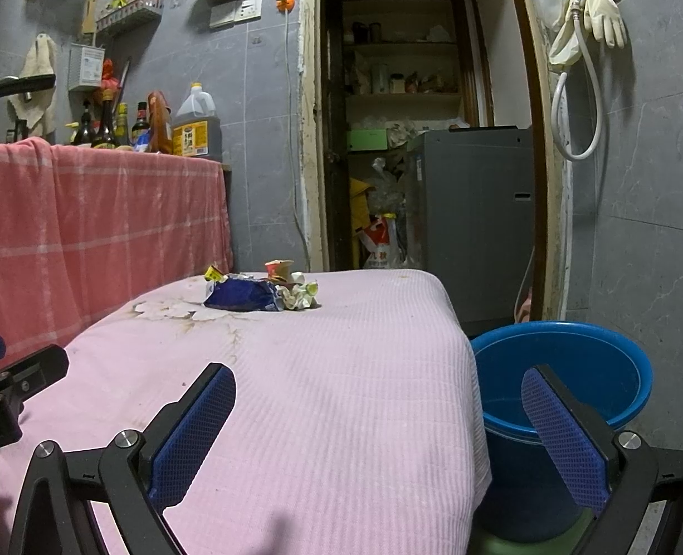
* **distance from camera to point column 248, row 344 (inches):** 11.4
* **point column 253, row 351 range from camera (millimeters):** 278
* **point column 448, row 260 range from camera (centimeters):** 126.1
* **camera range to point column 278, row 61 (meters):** 0.818
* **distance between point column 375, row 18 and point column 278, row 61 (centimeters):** 158.1
